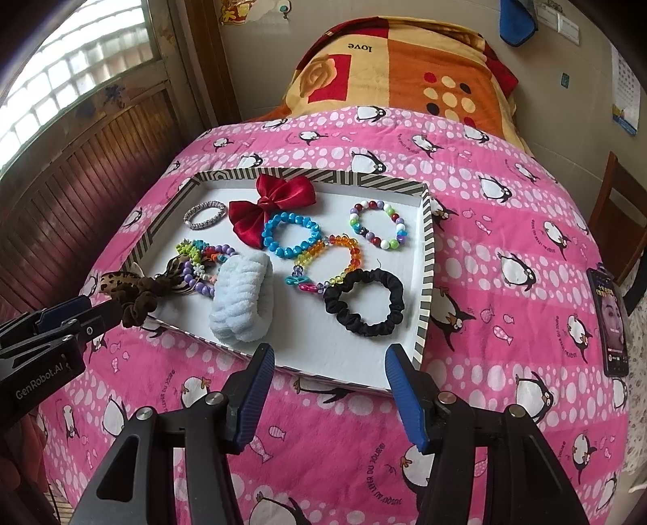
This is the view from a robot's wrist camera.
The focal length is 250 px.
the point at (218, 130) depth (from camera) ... 0.44 m
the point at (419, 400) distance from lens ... 0.07 m
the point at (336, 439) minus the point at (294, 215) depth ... -0.12 m
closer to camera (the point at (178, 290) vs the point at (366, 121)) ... The point at (178, 290)
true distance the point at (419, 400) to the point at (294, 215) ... 0.24 m
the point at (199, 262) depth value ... 0.24 m
